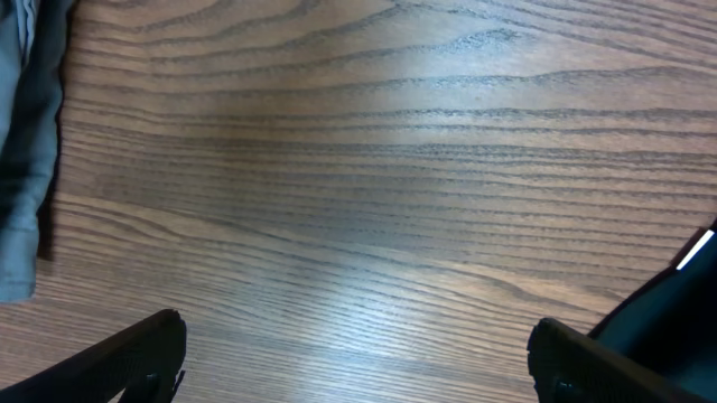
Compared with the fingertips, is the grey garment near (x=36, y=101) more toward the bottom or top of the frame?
top
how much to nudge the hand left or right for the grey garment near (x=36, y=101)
15.0 centimetres to the left
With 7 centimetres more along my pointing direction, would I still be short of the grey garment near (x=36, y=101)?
yes
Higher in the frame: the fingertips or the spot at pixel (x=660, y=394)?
the fingertips
